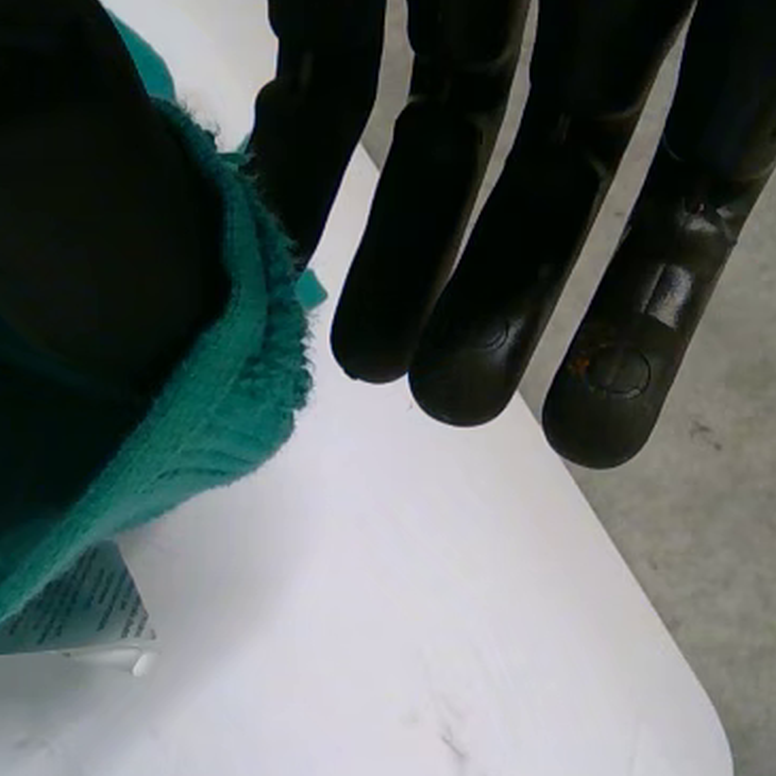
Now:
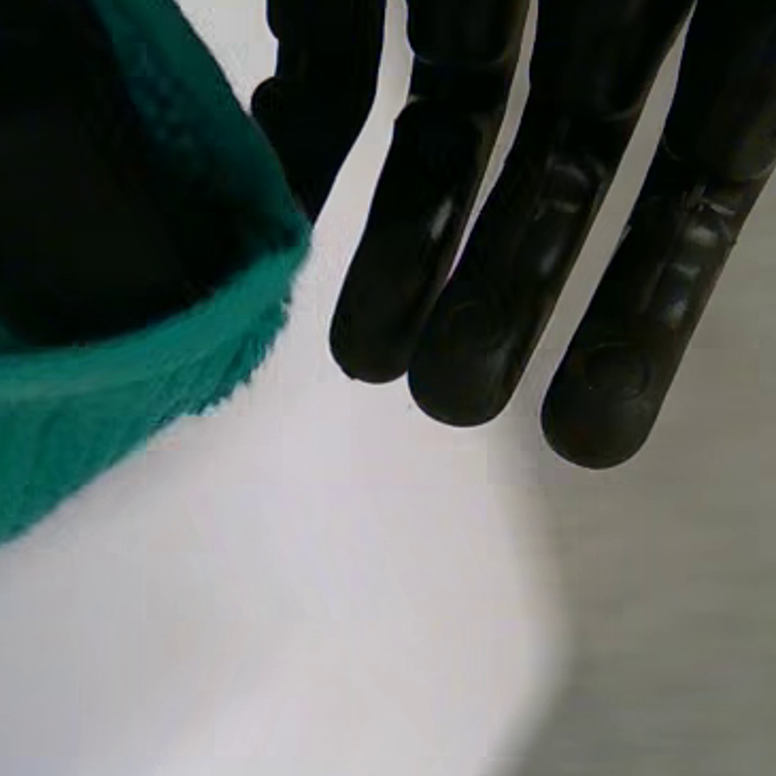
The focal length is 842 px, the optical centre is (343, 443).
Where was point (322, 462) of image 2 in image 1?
[514, 568]
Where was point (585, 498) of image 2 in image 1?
[727, 549]
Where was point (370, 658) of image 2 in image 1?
[618, 746]
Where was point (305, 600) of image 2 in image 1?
[554, 699]
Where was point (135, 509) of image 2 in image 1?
[413, 636]
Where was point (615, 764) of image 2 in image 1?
out of view
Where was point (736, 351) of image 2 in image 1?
out of view
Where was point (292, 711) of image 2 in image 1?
out of view
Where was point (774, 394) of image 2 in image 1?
out of view
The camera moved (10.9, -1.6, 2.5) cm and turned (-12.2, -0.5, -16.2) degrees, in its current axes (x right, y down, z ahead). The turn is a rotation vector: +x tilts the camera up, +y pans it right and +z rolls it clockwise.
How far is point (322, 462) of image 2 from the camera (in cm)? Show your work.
Match in image 1: (514, 568)
Lens distortion: small
With the camera's turn undone = (514, 568) rotated by (12.2, 0.5, 16.2) degrees = (503, 433)
Parallax in x = 503 − 322 = 181 px
Pixels from centre = 503 − 343 = 160 px
Depth = (focal length × move right − pixels from centre × move ahead) / parallax = (842 × 10.9 − 160 × 2.5) / 181 = (9177.8 − 400) / 181 = 8777.8 / 181 = 48.5 cm
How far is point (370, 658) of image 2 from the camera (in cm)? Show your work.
Match in image 1: (618, 746)
Lens distortion: small
With the camera's turn undone = (618, 746) rotated by (12.2, 0.5, 16.2) degrees = (544, 619)
Parallax in x = 544 − 370 = 174 px
Pixels from centre = 544 − 343 = 201 px
Depth = (focal length × move right − pixels from centre × move ahead) / parallax = (842 × 10.9 − 201 × 2.5) / 174 = (9177.8 − 502.5) / 174 = 8675.3 / 174 = 49.9 cm
